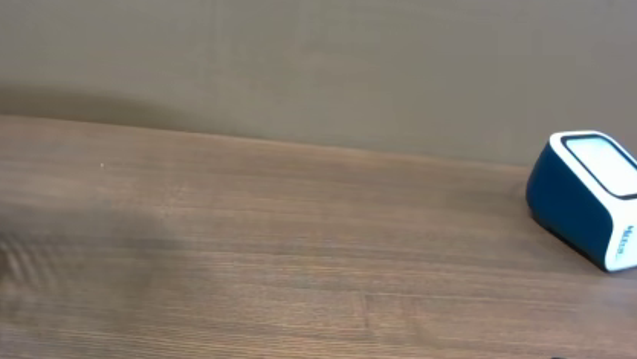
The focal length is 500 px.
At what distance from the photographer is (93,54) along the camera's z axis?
0.56 meters

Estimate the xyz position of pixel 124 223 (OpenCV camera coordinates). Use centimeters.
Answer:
(-16.4, 3.7, 40.7)

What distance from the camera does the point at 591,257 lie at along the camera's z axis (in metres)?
0.46

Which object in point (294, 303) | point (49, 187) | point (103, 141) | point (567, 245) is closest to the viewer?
point (294, 303)

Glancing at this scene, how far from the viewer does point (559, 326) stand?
37.7 centimetres

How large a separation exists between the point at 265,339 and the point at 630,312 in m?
0.30

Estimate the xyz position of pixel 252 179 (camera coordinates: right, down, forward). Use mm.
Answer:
(-69, 1, 510)

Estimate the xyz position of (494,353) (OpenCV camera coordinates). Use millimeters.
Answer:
(120, 120, 341)

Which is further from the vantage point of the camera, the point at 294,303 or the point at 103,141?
the point at 103,141

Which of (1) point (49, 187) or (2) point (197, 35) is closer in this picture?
(1) point (49, 187)

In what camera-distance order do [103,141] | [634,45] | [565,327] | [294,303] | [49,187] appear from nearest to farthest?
[294,303]
[565,327]
[49,187]
[103,141]
[634,45]

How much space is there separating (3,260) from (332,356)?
0.25 meters

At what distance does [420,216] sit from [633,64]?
0.33 meters

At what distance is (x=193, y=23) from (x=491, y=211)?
0.38m

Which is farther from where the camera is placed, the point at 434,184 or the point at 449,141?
the point at 449,141

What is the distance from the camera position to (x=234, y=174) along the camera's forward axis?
20.12 inches

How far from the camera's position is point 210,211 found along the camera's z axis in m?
0.45

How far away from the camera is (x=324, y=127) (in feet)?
2.03

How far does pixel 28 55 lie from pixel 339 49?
359 mm

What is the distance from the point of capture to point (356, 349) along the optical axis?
0.33 meters

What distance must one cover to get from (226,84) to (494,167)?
34.1 centimetres

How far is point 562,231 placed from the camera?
48.3 centimetres

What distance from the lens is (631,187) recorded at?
46.3 centimetres
